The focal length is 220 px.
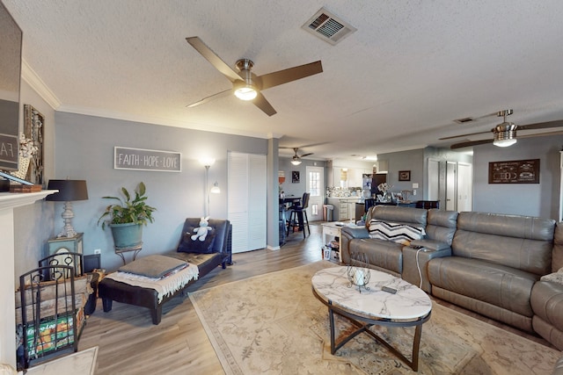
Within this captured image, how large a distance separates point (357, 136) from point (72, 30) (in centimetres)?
459

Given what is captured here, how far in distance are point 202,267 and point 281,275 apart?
114 centimetres

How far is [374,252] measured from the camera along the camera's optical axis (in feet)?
10.6

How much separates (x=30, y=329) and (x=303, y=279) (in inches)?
106

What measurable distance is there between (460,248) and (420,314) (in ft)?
6.10

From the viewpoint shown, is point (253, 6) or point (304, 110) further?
point (304, 110)

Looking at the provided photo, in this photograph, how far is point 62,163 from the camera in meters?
3.05

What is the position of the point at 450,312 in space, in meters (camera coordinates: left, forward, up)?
(-1.78, 2.34, -1.31)

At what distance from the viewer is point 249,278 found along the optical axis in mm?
3219

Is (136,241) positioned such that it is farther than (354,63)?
Yes

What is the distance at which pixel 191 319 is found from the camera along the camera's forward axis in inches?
89.7

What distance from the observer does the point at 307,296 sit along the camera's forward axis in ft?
8.88

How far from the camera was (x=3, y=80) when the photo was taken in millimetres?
1320

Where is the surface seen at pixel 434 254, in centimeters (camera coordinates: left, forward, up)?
(-186, 272, -82)

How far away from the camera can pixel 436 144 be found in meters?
5.95

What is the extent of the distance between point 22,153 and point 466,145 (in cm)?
585

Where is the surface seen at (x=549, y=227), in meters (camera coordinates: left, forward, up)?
(-2.81, 2.34, -0.42)

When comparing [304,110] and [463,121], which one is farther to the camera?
[463,121]

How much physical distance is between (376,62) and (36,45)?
9.10 feet

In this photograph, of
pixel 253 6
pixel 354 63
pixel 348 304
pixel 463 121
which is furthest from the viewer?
pixel 463 121

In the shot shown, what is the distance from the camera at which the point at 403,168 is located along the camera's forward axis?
6.66 metres

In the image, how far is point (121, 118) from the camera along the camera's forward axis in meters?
3.40

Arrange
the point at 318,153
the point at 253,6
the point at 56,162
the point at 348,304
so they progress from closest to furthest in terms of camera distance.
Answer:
the point at 253,6 < the point at 348,304 < the point at 56,162 < the point at 318,153
